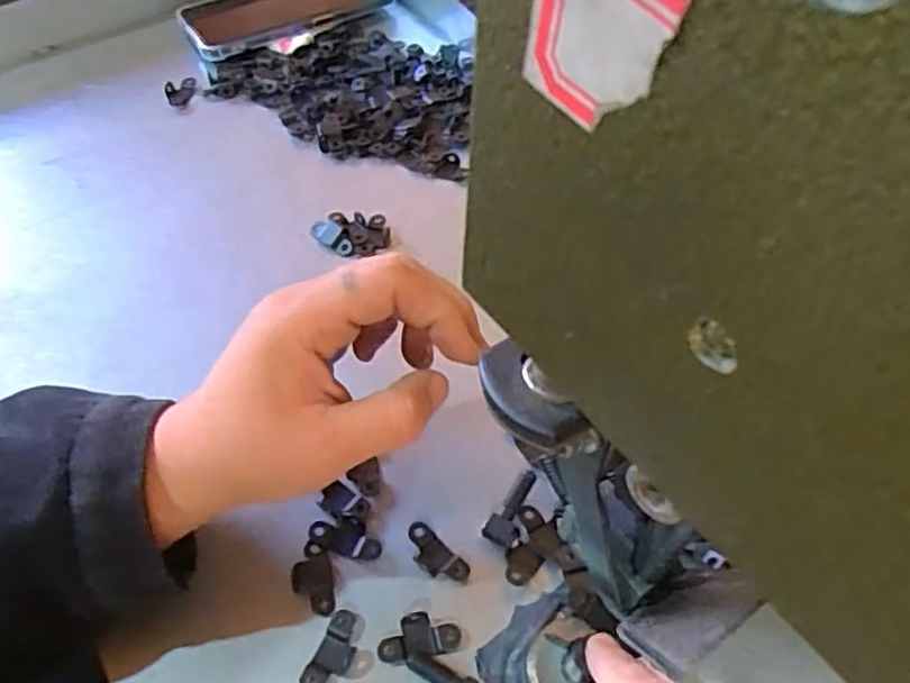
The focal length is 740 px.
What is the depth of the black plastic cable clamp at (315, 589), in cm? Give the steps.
Opposite edges: (321, 553), (321, 616)
True span ≈ 2.7 cm
Span in pixels = 616 - 553 = 63 px
Depth = focal length · true span / span in pixels = 740 · 2.7 / 63 = 31.7 cm
